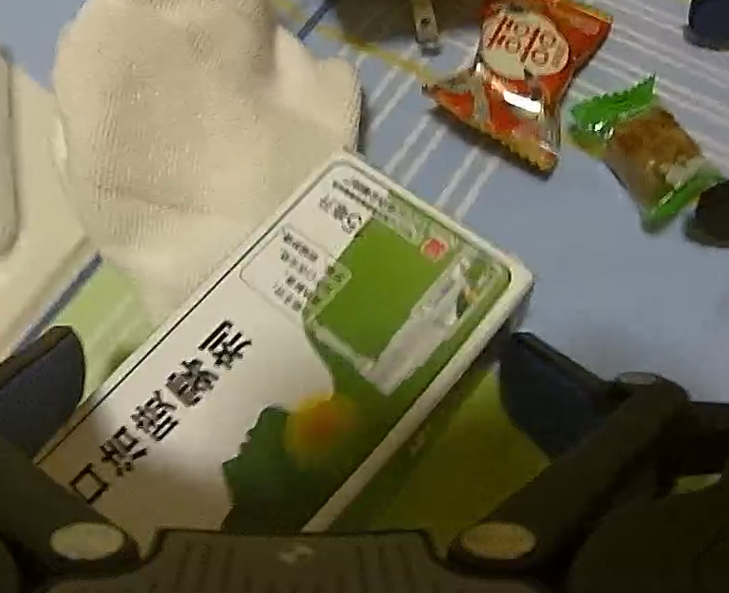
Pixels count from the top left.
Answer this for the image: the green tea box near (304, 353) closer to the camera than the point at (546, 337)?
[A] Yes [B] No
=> A
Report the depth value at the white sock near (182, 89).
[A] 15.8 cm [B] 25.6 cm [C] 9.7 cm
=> A
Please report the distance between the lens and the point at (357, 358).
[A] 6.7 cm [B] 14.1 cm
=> B
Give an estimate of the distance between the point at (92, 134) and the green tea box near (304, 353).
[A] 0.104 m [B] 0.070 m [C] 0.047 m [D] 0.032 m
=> B
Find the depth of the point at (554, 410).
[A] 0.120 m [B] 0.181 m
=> A
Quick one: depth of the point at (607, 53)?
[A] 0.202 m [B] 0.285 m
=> A
